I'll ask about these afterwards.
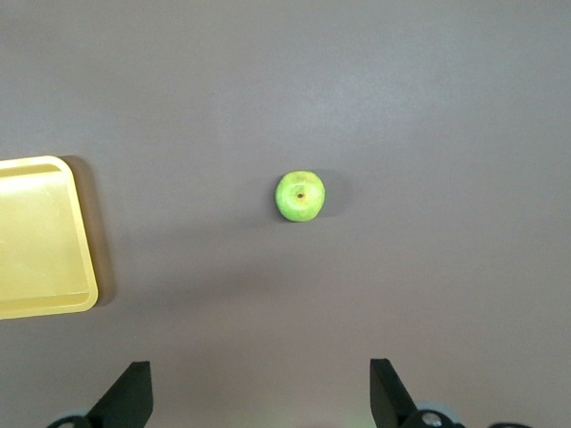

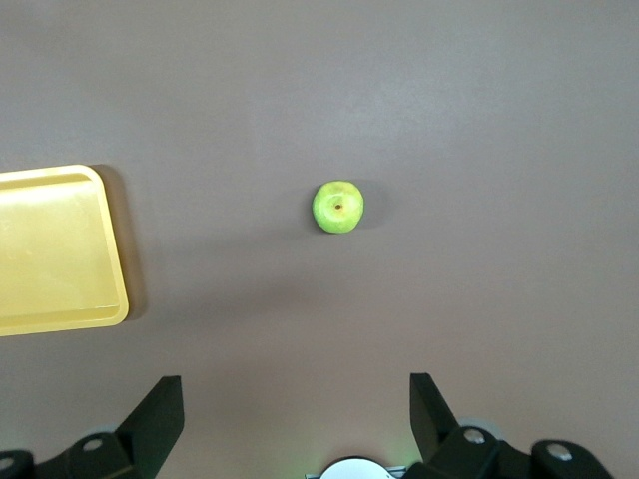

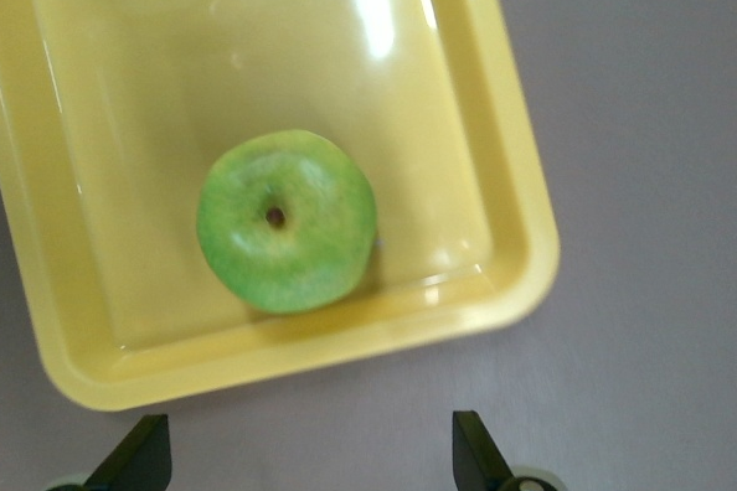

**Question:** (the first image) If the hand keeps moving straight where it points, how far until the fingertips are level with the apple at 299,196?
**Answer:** 39.4cm.

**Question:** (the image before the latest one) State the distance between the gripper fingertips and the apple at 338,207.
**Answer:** 40.5cm.

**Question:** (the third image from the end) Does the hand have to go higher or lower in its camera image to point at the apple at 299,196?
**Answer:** Up.

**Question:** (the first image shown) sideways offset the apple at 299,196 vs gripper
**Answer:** Right by 3.6cm.

